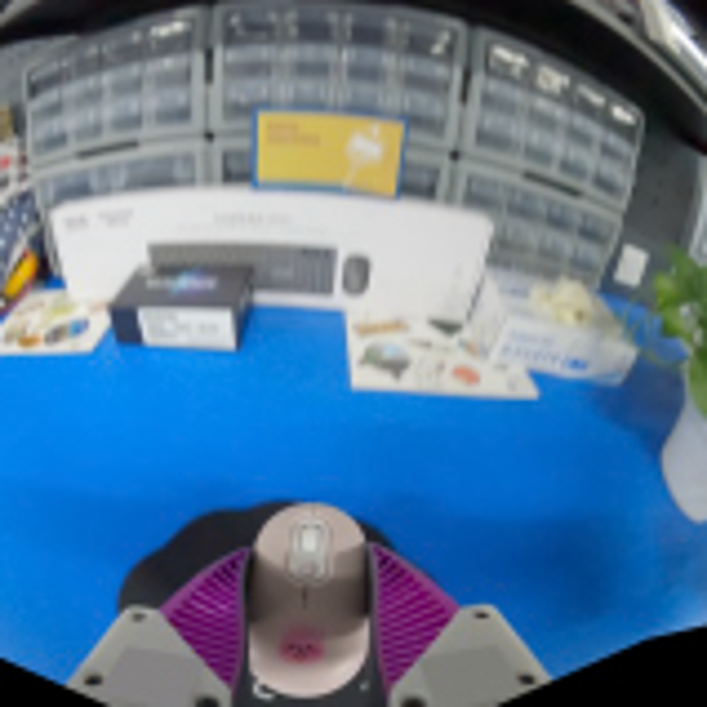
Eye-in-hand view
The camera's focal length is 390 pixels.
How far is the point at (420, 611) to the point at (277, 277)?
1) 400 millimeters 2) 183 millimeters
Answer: 1
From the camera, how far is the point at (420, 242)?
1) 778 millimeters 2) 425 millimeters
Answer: 2
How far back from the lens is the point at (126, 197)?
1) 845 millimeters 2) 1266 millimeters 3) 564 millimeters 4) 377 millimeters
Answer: 4
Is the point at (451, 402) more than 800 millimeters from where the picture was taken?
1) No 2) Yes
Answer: 1
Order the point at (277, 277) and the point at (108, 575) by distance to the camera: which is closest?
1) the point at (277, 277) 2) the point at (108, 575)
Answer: 2
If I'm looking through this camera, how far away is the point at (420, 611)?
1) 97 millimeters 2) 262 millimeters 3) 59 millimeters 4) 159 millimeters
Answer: 1
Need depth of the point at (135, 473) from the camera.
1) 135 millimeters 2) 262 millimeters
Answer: 2
